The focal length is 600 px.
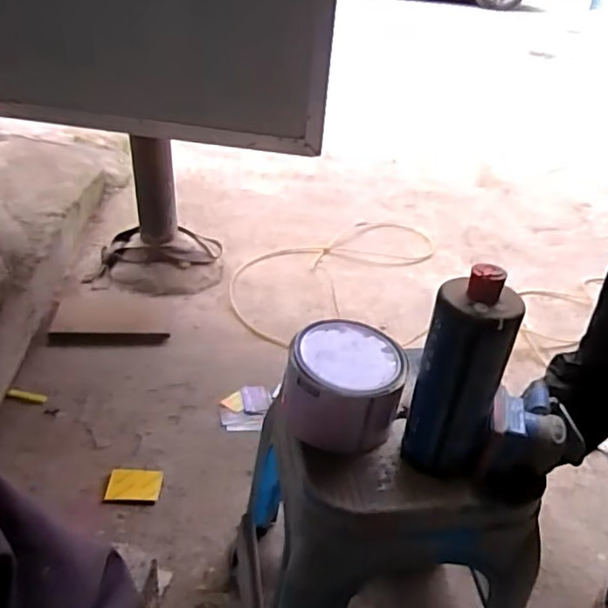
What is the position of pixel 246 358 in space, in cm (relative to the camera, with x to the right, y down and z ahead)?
(-14.3, 14.2, 149.3)

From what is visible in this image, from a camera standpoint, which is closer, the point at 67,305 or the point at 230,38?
the point at 67,305

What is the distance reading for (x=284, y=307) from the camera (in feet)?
5.563

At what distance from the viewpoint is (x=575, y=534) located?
1.128m

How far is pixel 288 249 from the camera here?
2.003m

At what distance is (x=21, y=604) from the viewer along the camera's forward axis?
35.2 centimetres

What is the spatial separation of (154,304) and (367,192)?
1.132 metres

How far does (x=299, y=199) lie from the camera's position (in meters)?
2.365

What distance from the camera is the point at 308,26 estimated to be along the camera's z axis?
1853 millimetres

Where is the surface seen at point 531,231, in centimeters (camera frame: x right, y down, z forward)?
(84.4, -25.7, 223.9)

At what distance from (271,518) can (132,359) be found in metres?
0.560

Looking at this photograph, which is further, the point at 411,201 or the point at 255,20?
the point at 411,201

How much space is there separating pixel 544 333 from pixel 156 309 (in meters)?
1.074

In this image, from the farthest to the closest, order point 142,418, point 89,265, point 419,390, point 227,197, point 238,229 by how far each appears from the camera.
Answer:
point 227,197
point 238,229
point 89,265
point 142,418
point 419,390

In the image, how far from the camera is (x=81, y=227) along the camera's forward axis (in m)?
1.881

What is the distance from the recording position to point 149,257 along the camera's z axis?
5.666 feet

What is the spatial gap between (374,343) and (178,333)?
3.088 ft

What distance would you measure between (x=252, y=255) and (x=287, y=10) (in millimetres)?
704

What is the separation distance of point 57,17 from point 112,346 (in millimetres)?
794

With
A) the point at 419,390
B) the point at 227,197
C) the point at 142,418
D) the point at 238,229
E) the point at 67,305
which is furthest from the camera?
the point at 227,197

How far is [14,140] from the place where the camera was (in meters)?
2.092

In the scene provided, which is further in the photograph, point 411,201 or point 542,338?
point 411,201

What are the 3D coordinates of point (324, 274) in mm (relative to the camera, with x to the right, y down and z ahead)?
(64, -81, 1829)
